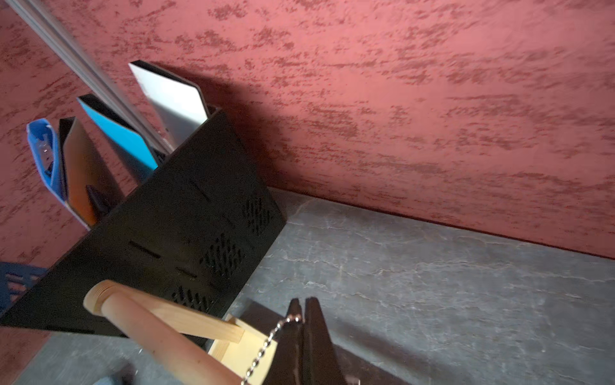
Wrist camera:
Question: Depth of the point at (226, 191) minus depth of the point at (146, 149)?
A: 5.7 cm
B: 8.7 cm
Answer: B

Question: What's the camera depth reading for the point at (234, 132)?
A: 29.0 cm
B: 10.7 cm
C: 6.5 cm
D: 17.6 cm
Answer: A

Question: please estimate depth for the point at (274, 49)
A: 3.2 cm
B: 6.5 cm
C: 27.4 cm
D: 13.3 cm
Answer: C

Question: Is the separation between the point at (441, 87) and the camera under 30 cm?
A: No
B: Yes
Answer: B

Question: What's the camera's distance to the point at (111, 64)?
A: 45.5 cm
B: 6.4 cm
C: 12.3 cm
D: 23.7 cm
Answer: A

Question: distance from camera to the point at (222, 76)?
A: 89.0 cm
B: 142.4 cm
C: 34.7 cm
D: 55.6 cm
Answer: C

